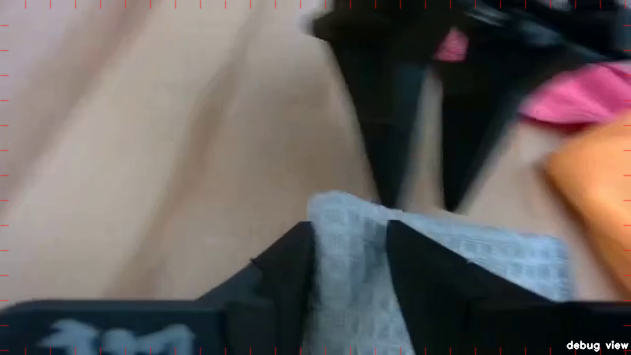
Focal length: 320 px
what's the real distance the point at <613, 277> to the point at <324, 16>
It's about 0.221 metres.

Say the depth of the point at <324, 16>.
I'd say 0.119 metres.

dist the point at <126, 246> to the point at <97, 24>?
Close to 0.102 metres.

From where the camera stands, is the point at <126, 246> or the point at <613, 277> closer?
Looks like the point at <126, 246>.

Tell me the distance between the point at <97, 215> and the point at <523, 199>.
approx 0.215 metres

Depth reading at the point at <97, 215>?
Roughly 0.104 metres from the viewpoint.

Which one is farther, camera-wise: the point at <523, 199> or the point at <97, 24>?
Farther: the point at <523, 199>

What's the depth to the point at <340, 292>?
It's roughly 0.098 metres from the lens.

